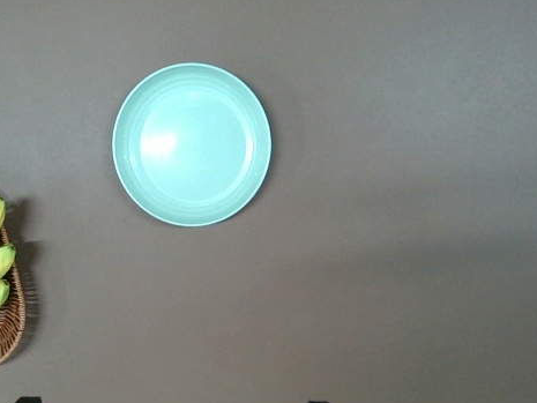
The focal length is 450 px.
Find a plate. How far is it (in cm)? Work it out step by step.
Location: (191, 134)
Edge pixels: (191, 64), (191, 225)
Size in the image = 225 - 64 = 161 px
Real size ~ 19.8 cm
Distance = focal length * real size / size in the image = 450 * 19.8 / 161 = 55.3 cm
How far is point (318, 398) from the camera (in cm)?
64.7
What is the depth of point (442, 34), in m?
0.536
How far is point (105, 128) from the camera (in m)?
0.584
